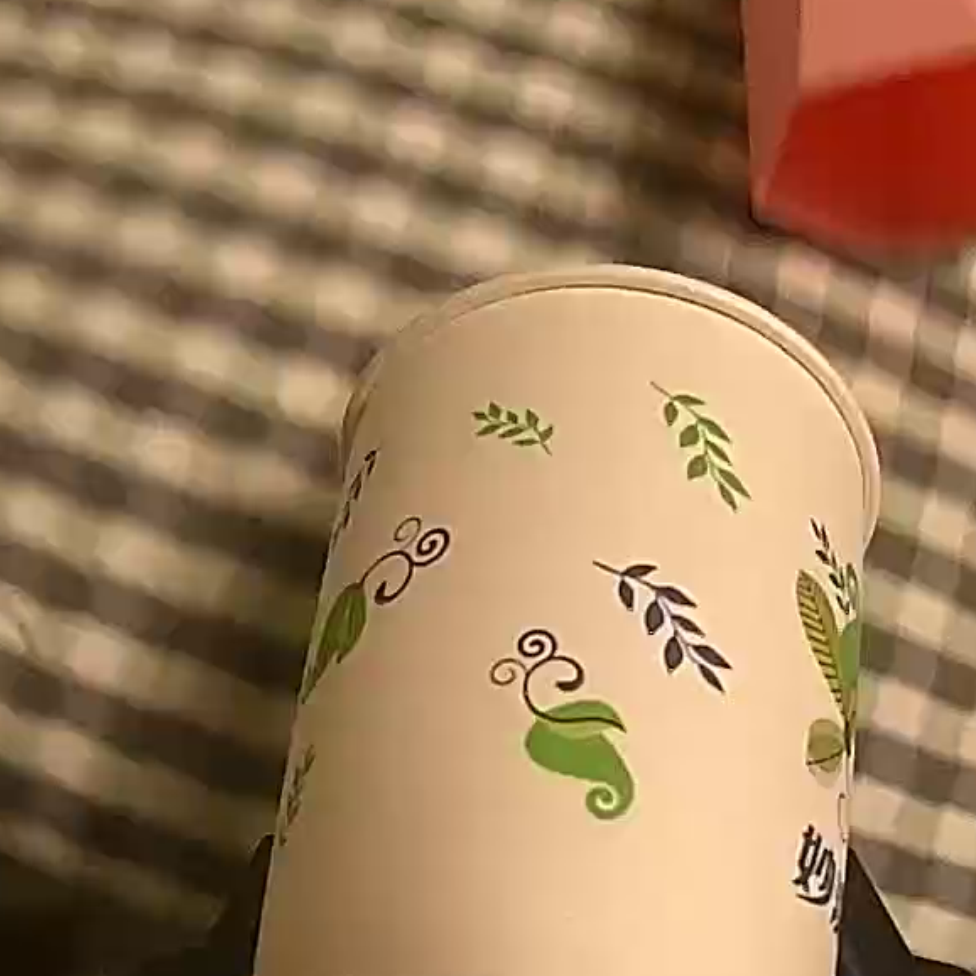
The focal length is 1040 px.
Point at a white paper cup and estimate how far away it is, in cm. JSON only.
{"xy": [563, 814], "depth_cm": 7.9}
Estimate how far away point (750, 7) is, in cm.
17.0
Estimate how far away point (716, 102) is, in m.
0.196
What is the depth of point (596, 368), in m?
0.102
